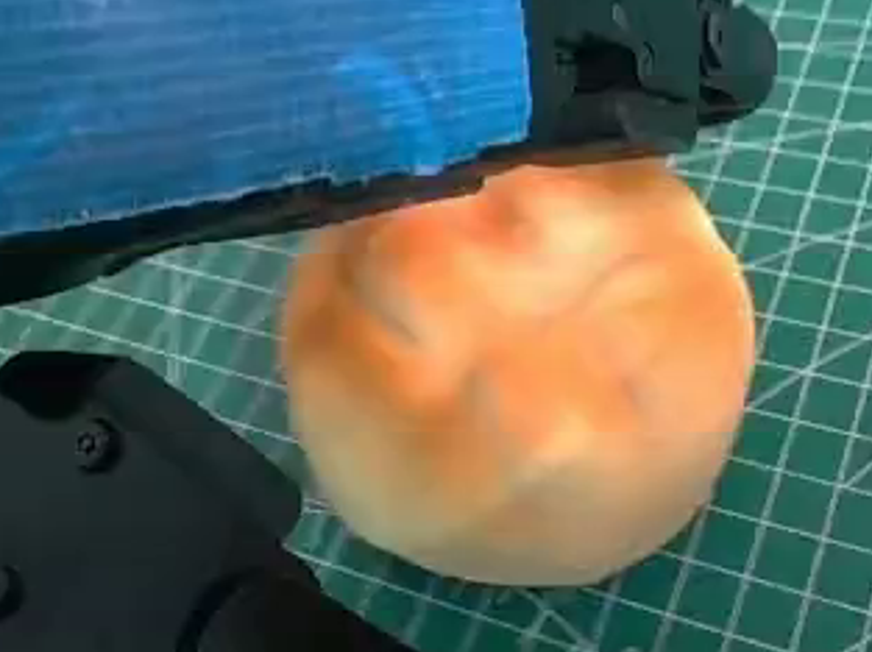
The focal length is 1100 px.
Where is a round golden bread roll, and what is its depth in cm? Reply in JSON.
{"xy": [516, 374], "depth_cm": 14.9}
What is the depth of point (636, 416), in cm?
15.1
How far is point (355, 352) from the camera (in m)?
0.16
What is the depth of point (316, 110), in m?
0.07
